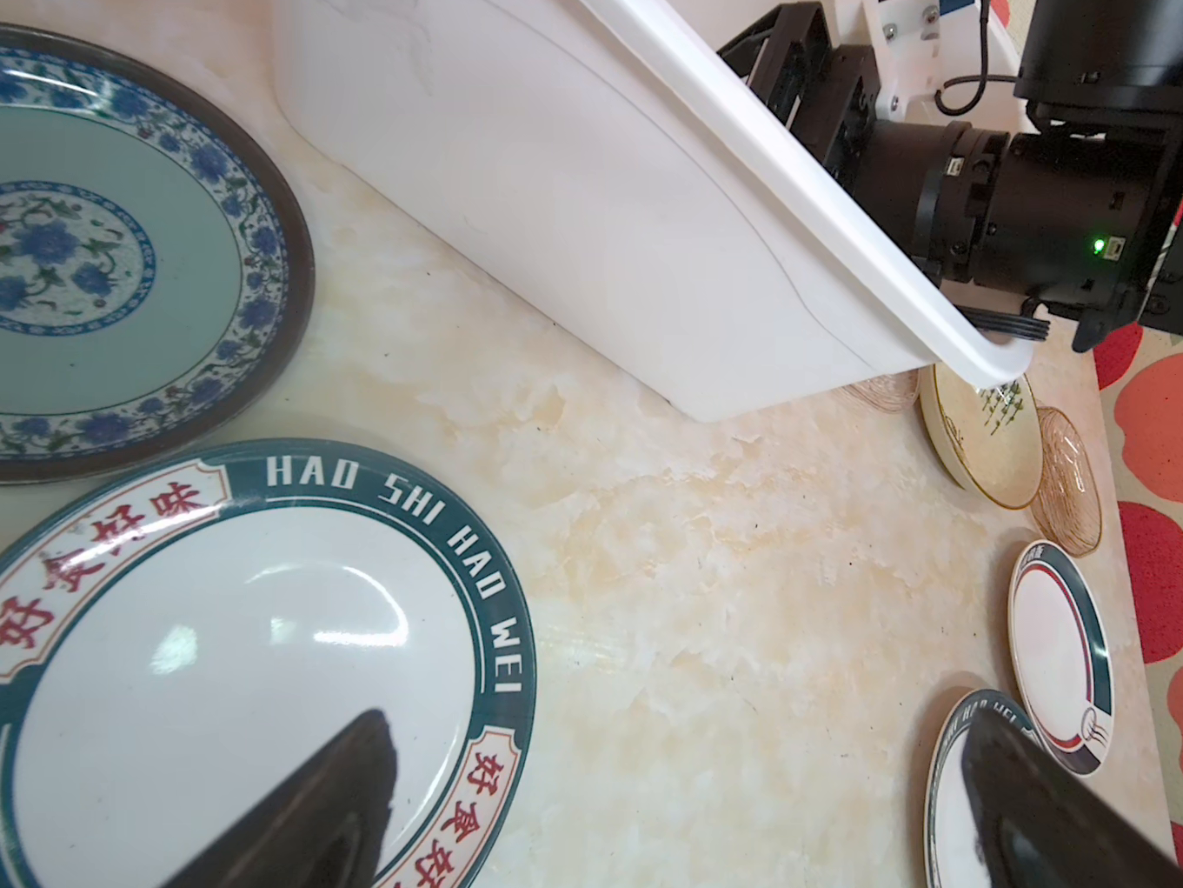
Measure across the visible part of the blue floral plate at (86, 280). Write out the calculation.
Actual size ≈ 14.9 cm
Edge pixels: (85, 43), (85, 474)
Apparent size = 474 - 43 = 431 px
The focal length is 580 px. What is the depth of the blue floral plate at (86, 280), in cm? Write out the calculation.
Distance from the camera = focal length · actual size / apparent size = 580 · 14.9 / 431 = 20.1 cm
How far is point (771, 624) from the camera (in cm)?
35.5
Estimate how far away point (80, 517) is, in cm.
18.3
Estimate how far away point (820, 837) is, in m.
0.336
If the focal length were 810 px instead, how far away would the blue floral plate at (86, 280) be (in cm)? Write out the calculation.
Distance from the camera = focal length · actual size / apparent size = 810 · 14.9 / 431 = 28.0 cm
